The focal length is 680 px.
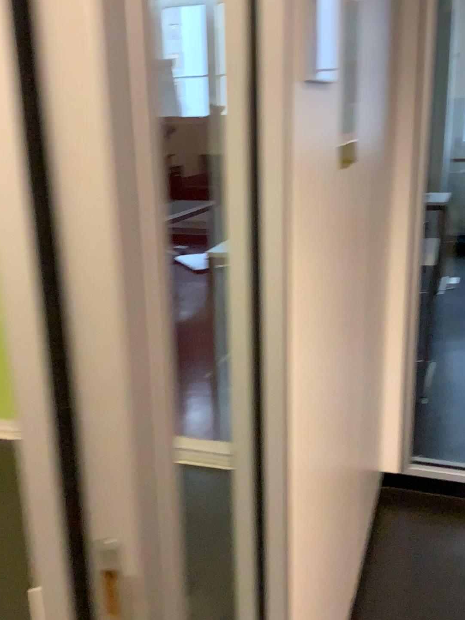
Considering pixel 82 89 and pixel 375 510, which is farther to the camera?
pixel 375 510

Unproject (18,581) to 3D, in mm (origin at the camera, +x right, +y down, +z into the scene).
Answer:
(-697, 885, 2238)

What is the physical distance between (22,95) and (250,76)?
524 millimetres

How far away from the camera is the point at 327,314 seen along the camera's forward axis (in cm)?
148

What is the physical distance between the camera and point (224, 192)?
0.93 meters

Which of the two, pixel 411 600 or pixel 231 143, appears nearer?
pixel 231 143

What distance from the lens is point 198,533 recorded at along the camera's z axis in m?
2.13

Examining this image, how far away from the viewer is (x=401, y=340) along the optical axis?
8.59 ft

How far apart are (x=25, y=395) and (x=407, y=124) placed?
83.6 inches

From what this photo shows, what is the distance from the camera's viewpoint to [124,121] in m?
0.47

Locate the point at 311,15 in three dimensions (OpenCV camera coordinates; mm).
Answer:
(109, -407, 939)

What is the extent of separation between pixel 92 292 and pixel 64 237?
47mm

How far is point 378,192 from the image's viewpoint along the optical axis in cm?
240

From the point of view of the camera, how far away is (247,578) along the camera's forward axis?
1.13 meters

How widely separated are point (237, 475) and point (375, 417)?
5.61 feet

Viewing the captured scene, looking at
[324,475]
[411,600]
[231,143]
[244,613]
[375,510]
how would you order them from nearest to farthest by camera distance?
1. [231,143]
2. [244,613]
3. [324,475]
4. [411,600]
5. [375,510]

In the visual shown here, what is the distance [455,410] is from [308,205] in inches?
105

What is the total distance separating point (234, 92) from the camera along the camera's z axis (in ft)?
2.60

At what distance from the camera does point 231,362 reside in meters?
1.00

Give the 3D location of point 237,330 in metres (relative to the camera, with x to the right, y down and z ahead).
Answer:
(0.01, 0.03, 0.99)

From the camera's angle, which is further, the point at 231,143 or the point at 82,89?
the point at 231,143

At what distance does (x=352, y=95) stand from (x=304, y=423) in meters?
0.84

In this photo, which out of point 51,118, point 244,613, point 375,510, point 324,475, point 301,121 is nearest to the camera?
point 51,118
